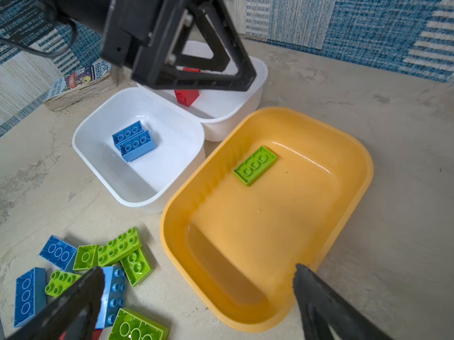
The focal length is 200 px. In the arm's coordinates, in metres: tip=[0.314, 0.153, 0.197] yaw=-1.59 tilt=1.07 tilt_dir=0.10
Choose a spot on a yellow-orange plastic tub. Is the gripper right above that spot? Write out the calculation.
Yellow-orange plastic tub: at (239, 233)
Spot straight below the gripper: (227, 297)
Error right in the picture ≈ 0.023 m
Error up in the picture ≈ 0.070 m
Picture right, in the arm's axes = (cos(yaw), sin(yaw)) = (cos(-1.59), sin(-1.59)) = (-0.019, -1.000)
Picture up, in the arm's axes = (-sin(yaw), cos(yaw)) = (1.000, -0.019)
Move = error right × picture right + error up × picture up = 0.023 × (-0.019, -1.000) + 0.070 × (1.000, -0.019) = (0.070, -0.024) m
Goal = tip + move = (0.314, 0.153) + (0.070, -0.024) = (0.384, 0.129) m
Length of the move = √(0.070² + (-0.024)²) = 0.074 m
Lined up (within 0.02 m)? 0.074 ≥ 0.02, so no
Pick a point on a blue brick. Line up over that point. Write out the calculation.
Blue brick: at (31, 282)
Spot straight below the gripper: (227, 297)
Error right in the picture ≈ -0.290 m
Error up in the picture ≈ 0.022 m
Picture right, in the arm's axes = (cos(yaw), sin(yaw)) = (cos(-1.59), sin(-1.59)) = (-0.019, -1.000)
Picture up, in the arm's axes = (-sin(yaw), cos(yaw)) = (1.000, -0.019)
Move = error right × picture right + error up × picture up = -0.290 × (-0.019, -1.000) + 0.022 × (1.000, -0.019) = (0.028, 0.290) m
Goal = tip + move = (0.314, 0.153) + (0.028, 0.290) = (0.342, 0.443) m
Length of the move = √(0.028² + 0.290²) = 0.291 m
Already lined up (within 0.02 m)? 0.291 ≥ 0.02, so no
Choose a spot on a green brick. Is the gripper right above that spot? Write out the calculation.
Green brick: at (251, 169)
Spot straight below the gripper: (227, 297)
Error right in the picture ≈ 0.052 m
Error up in the picture ≈ 0.155 m
Picture right, in the arm's axes = (cos(yaw), sin(yaw)) = (cos(-1.59), sin(-1.59)) = (-0.019, -1.000)
Picture up, in the arm's axes = (-sin(yaw), cos(yaw)) = (1.000, -0.019)
Move = error right × picture right + error up × picture up = 0.052 × (-0.019, -1.000) + 0.155 × (1.000, -0.019) = (0.154, -0.055) m
Goal = tip + move = (0.314, 0.153) + (0.154, -0.055) = (0.468, 0.098) m
Length of the move = √(0.154² + (-0.055)²) = 0.164 m
Lined up (within 0.02 m)? 0.164 ≥ 0.02, so no
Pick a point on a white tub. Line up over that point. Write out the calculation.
White tub: at (143, 182)
Spot straight below the gripper: (227, 297)
Error right in the picture ≈ -0.136 m
Error up in the picture ≈ 0.167 m
Picture right, in the arm's axes = (cos(yaw), sin(yaw)) = (cos(-1.59), sin(-1.59)) = (-0.019, -1.000)
Picture up, in the arm's axes = (-sin(yaw), cos(yaw)) = (1.000, -0.019)
Move = error right × picture right + error up × picture up = -0.136 × (-0.019, -1.000) + 0.167 × (1.000, -0.019) = (0.170, 0.133) m
Goal = tip + move = (0.314, 0.153) + (0.170, 0.133) = (0.484, 0.286) m
Length of the move = √(0.170² + 0.133²) = 0.216 m
Already lined up (within 0.02 m)? 0.216 ≥ 0.02, so no
